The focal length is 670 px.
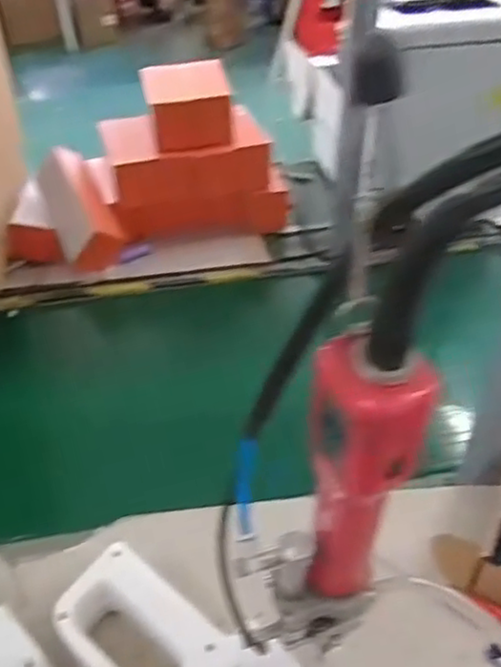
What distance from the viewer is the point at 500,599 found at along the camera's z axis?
0.533 metres

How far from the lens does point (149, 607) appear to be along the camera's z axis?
47.2cm

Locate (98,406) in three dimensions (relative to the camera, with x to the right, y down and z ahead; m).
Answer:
(-0.201, 0.097, 0.861)

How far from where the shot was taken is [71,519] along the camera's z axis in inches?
31.32

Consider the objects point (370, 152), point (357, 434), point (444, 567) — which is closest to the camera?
point (357, 434)

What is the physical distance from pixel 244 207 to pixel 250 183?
35mm

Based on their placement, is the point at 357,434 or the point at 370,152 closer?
the point at 357,434

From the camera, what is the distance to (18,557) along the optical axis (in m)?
0.566

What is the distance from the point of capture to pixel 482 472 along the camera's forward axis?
2.079ft

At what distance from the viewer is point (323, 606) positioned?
0.334 meters

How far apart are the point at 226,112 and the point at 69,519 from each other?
594 millimetres

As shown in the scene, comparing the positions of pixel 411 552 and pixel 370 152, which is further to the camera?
pixel 370 152

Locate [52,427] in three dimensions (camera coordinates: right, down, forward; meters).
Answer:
(-0.248, 0.120, 0.814)

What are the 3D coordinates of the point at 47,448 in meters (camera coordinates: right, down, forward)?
(-0.253, 0.143, 0.802)

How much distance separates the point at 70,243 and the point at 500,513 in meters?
0.704

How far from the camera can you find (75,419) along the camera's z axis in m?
0.836

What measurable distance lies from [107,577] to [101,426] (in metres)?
0.390

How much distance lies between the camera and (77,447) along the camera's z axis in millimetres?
829

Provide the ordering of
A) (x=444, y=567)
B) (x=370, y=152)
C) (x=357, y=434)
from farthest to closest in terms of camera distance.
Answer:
(x=370, y=152), (x=444, y=567), (x=357, y=434)

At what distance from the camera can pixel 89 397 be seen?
85.8cm

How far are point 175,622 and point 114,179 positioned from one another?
67.1 cm

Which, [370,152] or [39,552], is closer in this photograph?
[39,552]

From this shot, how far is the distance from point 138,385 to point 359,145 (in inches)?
17.10
